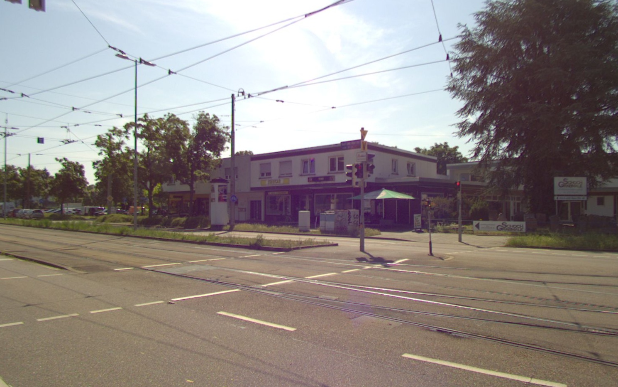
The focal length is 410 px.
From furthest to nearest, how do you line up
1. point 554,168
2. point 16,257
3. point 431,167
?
point 431,167
point 554,168
point 16,257

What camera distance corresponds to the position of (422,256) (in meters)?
14.0

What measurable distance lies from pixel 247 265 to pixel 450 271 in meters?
5.42

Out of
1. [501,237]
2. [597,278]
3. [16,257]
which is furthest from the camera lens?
[501,237]

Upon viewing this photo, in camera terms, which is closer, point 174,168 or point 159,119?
point 174,168

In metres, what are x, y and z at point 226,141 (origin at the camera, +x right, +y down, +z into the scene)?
(-7.74, -4.70, 39.15)

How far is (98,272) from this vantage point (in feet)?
34.3

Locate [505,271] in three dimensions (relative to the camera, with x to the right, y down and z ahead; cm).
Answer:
(504, 194, 1060)

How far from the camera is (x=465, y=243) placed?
21.4 metres

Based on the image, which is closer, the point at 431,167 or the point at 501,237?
the point at 501,237

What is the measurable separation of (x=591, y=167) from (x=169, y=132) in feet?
117

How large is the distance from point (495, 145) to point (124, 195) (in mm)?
53472

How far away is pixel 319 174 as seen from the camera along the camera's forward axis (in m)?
36.7

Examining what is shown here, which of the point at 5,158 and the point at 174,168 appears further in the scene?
the point at 5,158

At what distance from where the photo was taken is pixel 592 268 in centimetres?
1113

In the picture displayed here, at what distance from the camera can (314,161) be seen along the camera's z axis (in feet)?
122

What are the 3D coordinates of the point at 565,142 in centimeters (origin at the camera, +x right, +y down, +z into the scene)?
(1895, -366, 3065)

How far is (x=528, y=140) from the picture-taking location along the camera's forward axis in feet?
105

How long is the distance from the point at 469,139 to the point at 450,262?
23.4m

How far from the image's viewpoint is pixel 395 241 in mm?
23058

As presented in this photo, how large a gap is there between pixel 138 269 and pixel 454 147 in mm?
54392

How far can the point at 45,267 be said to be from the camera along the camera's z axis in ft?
37.2

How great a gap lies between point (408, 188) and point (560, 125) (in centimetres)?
1208
